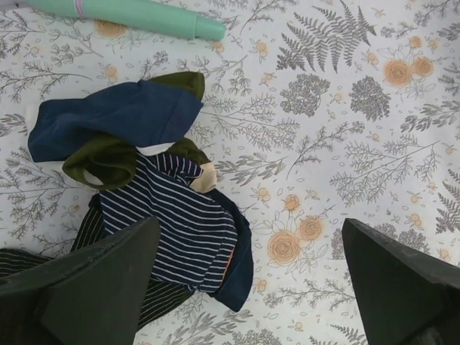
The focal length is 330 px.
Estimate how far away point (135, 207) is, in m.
0.30
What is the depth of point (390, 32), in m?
0.46
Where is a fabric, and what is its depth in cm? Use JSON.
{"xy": [199, 235], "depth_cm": 31.2}
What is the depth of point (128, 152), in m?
0.29
